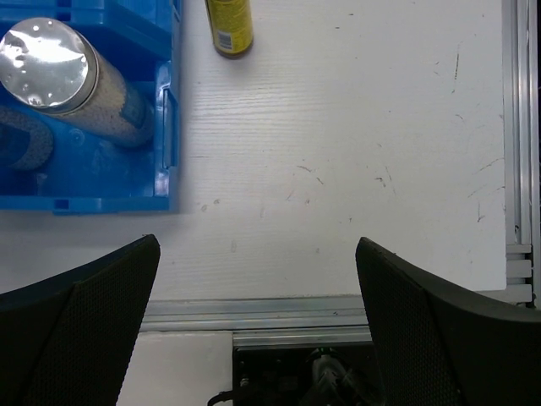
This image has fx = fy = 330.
**Along the approach vector, what's the offset from the TCP to the cylinder @ <53, 71>? Round it.**
11 cm

**The gripper needs to line up with the blue bin @ <90, 177>; what side-to-side move does that take? Round it.**
Left by 19 cm

**What's the left-right separation from the fingertips to the cylinder @ <53, 71>? Round it.**
Left by 13 cm

